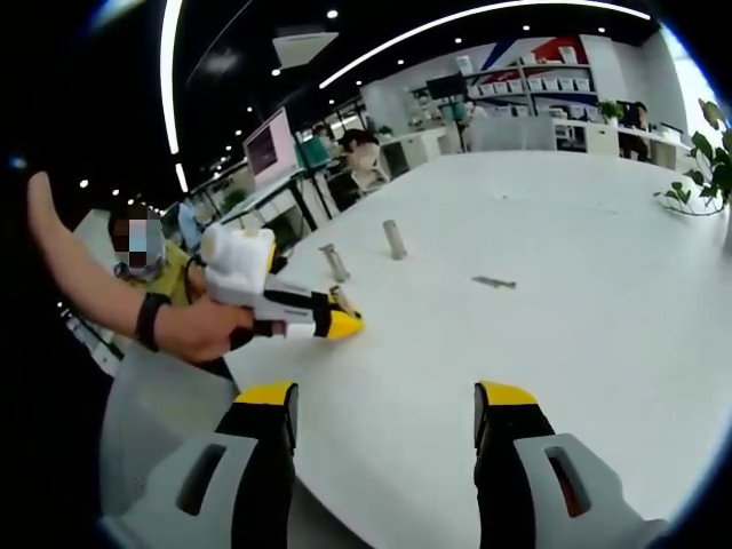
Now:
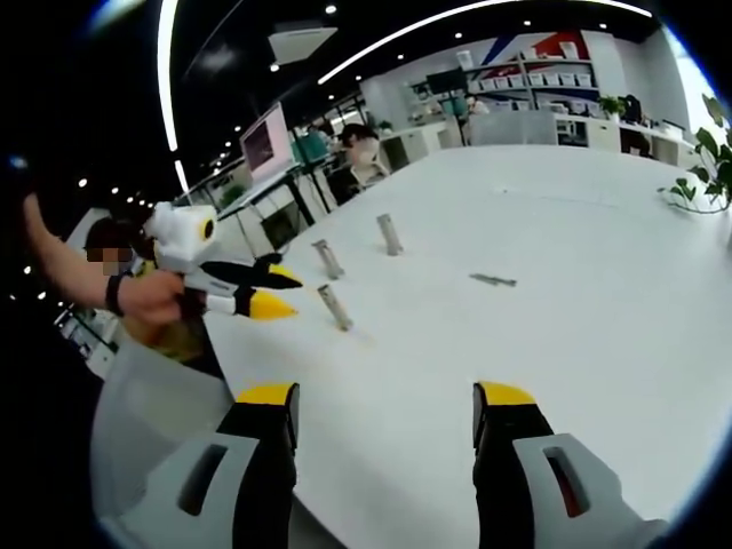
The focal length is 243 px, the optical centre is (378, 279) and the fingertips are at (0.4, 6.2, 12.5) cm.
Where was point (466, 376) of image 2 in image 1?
[467, 377]
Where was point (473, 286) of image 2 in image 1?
[475, 288]
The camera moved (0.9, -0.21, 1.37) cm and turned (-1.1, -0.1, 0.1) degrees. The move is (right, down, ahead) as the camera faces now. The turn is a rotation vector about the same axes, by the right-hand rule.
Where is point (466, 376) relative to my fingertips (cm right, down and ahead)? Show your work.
In image 1: (467, 377)
Lens distortion: too large to triangulate
Estimated depth ≈ 18.5 cm
Right of the camera ≈ 7.4 cm
Down from the camera ≈ 8.3 cm
Offset = (right, down, depth) − fingertips = (7.4, 8.3, 18.5) − (0.4, 6.2, 12.5) = (7.0, 2.1, 6.0) cm
If I closed now, would that point be between the fingertips? no
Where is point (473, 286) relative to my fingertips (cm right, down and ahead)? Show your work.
In image 1: (475, 288)
Lens distortion: small
Corrected for the turn = (475, 288) rotated by (1.1, 0.1, -0.1) degrees = (475, 283)
Parallax in y = 283 − 286 = -3 px, too small to triangulate
Estimated depth ≈ 26.8 cm
Right of the camera ≈ 11.1 cm
Down from the camera ≈ 0.9 cm
Offset = (right, down, depth) − fingertips = (11.1, 0.9, 26.8) − (0.4, 6.2, 12.5) = (10.7, -5.3, 14.3) cm
If I closed now, would that point be between the fingertips? no
